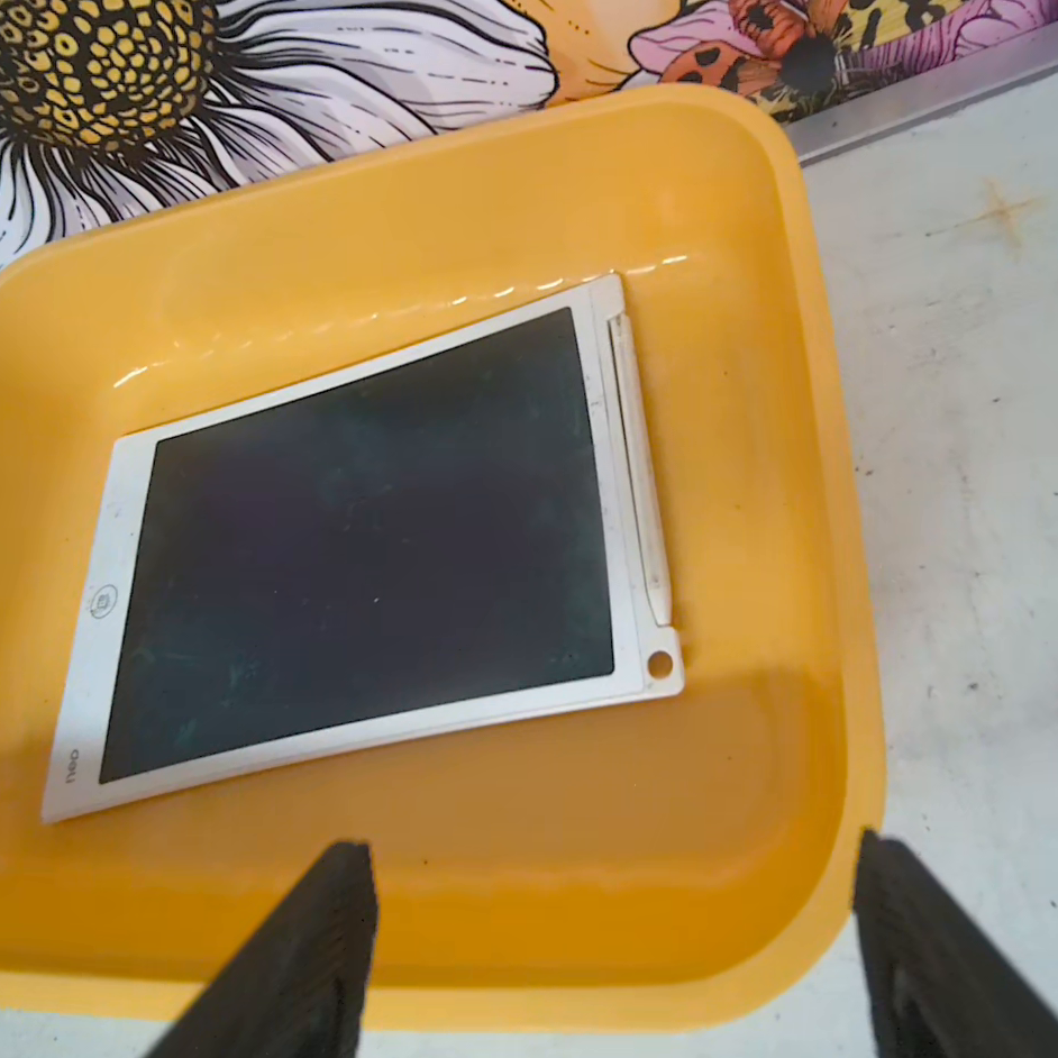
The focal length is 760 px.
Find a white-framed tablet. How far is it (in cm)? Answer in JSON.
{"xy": [376, 558], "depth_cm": 29.3}
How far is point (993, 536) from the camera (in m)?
0.238
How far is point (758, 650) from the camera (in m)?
0.243
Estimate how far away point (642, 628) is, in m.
0.251
